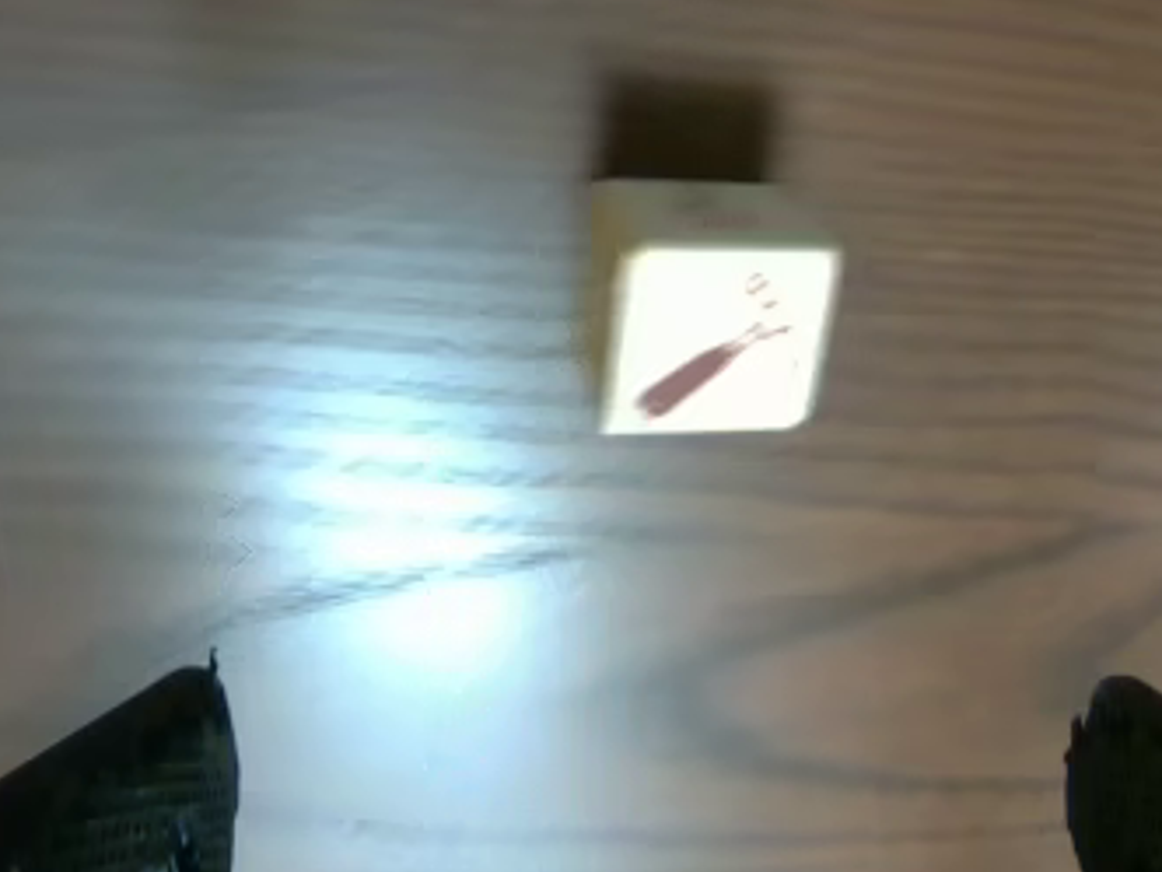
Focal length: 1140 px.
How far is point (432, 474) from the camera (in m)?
0.196
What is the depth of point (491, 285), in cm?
18.4
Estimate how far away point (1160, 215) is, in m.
0.212
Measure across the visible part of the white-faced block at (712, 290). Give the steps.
Real size ≈ 3.8 cm
Opposite edges: (712, 183), (712, 428)
Size in pixels = 428 - 183 = 245 px
